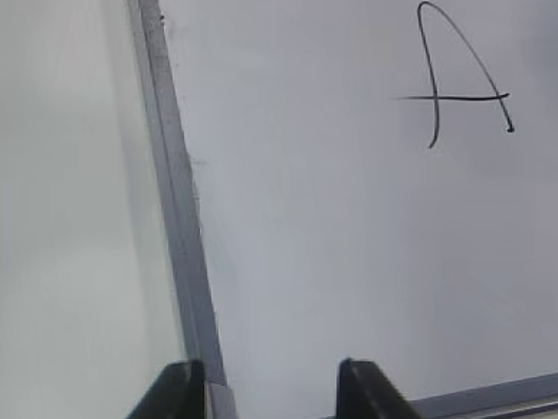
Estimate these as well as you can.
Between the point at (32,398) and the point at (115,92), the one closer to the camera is the point at (32,398).
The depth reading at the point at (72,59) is 390 millimetres.
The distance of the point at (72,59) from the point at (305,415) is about 227 millimetres.
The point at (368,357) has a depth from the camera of 340 millimetres.
